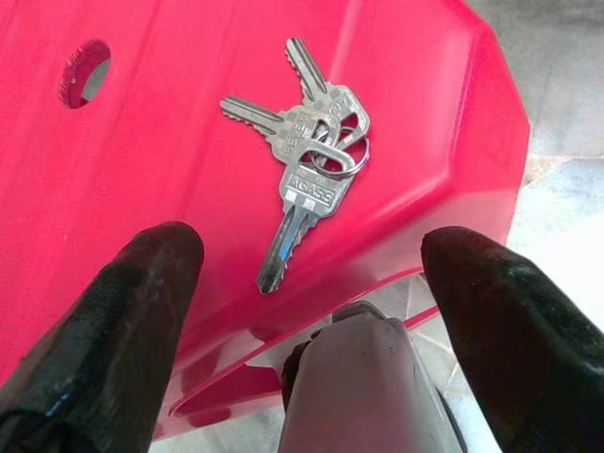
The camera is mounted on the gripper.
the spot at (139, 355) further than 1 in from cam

Yep

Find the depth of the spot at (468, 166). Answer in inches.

4.1 in

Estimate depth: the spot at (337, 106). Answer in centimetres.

11.2 cm

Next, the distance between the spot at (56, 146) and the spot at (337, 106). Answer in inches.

4.9 in

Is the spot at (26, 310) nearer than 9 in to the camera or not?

Yep

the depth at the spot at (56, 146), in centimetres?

16.0 cm

